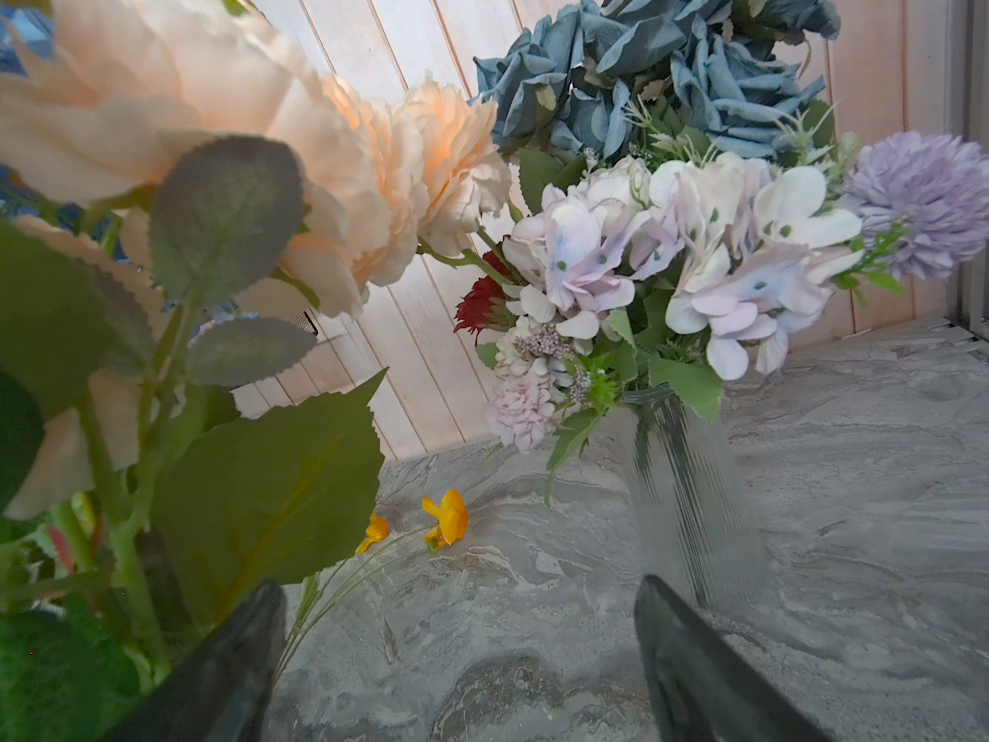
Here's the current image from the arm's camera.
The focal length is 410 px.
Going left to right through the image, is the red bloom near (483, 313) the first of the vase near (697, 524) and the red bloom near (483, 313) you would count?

yes

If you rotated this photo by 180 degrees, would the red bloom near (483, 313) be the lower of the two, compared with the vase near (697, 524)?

yes

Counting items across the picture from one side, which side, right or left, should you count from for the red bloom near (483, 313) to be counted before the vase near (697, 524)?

left

